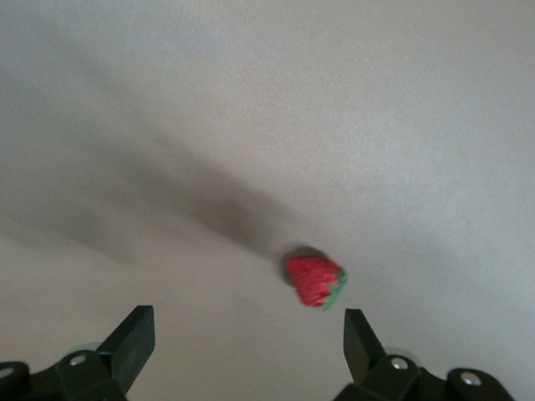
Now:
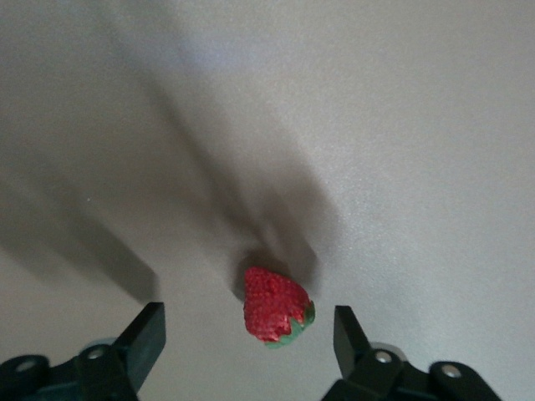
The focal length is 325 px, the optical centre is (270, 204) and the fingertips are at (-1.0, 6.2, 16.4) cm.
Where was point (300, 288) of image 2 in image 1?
[327, 260]
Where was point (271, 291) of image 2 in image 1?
[306, 271]
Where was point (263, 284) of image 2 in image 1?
[300, 268]
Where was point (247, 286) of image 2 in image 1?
[290, 273]
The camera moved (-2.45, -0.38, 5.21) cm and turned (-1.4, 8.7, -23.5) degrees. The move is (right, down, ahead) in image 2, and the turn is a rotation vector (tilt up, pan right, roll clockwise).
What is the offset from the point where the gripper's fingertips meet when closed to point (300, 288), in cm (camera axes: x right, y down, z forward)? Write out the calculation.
Same point in image 1: (327, 260)
Lens distortion: small
Without the rotation = (327, 260) rotated by (1.4, -8.7, 23.5) degrees = (253, 259)
Parallax in x = 253 - 300 = -47 px
Pixels from centre = 253 - 270 = -17 px
Depth = (focal length · move right - pixels from centre · move ahead) / parallax = (325 · (-2.45) - (-17) · 5.21) / (-47) = (-796.25 - (-88.57)) / (-47) = -707.68 / (-47) = 15.1 cm
Right of the camera = (x - centre x) · depth / focal length = (300 - 270) · 15.1 / 325 = 1.4 cm
Down from the camera = (y - centre y) · depth / focal length = (288 - 204) · 15.1 / 325 = 3.9 cm
From the fingertips = (right, down, depth) - fingertips = (1.4, 3.9, 15.1) - (-1.0, 6.2, 16.4) = (2.4, -2.3, -1.3) cm
Between the fingers? no
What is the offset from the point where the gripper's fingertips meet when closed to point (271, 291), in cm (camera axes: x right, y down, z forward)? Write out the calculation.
Same point in image 1: (306, 271)
Lens distortion: small
Without the rotation = (306, 271) rotated by (1.4, -8.7, 23.5) degrees = (230, 262)
Parallax in x = 230 - 271 = -41 px
Pixels from centre = 230 - 270 = -40 px
Depth = (focal length · move right - pixels from centre · move ahead) / parallax = (325 · (-2.45) - (-40) · 5.21) / (-41) = (-796.25 - (-208.4)) / (-41) = -587.85 / (-41) = 14.3 cm
Right of the camera = (x - centre x) · depth / focal length = (271 - 270) · 14.3 / 325 = 0.0 cm
Down from the camera = (y - centre y) · depth / focal length = (291 - 204) · 14.3 / 325 = 3.8 cm
From the fingertips = (right, down, depth) - fingertips = (0.0, 3.8, 14.3) - (-1.0, 6.2, 16.4) = (1.0, -2.4, -2.1) cm
Between the fingers? no
